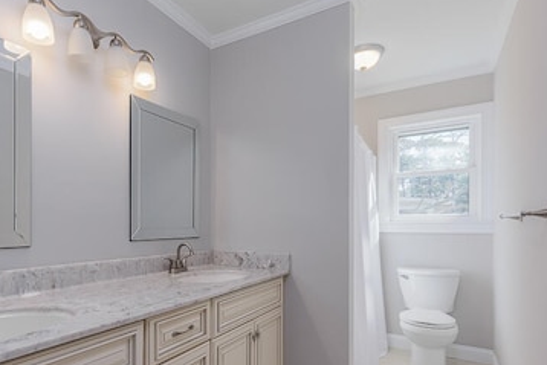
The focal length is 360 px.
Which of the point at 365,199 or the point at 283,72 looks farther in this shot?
the point at 365,199

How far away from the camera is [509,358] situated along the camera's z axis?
225 cm

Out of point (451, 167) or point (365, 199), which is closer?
point (365, 199)

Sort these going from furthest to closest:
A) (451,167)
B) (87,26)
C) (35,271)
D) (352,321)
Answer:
(451,167), (352,321), (87,26), (35,271)

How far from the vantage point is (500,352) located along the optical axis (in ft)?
8.62

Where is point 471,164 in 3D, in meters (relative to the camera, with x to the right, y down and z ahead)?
(1.54, -0.11, 3.29)

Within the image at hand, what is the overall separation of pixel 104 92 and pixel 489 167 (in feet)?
9.57

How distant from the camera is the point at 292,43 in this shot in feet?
7.53

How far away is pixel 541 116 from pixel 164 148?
5.52ft

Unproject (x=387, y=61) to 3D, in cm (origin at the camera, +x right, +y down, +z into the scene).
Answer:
(82, -90, 311)

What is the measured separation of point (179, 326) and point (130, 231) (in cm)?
72

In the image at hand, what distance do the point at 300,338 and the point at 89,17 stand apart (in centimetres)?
199

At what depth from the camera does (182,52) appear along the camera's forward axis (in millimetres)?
2238

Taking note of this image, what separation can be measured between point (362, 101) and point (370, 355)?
223 cm

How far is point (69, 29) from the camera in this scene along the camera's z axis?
1489mm

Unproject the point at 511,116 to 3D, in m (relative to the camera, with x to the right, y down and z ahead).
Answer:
(1.31, -0.34, 2.42)

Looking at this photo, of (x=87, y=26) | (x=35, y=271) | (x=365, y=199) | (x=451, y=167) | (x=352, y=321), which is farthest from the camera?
(x=451, y=167)

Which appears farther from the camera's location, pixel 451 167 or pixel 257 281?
pixel 451 167

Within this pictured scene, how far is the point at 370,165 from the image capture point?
310 cm

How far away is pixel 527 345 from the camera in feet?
5.84

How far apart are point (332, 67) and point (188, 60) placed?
34.2 inches

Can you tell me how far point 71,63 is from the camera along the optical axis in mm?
1473

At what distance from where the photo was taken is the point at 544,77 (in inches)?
64.6
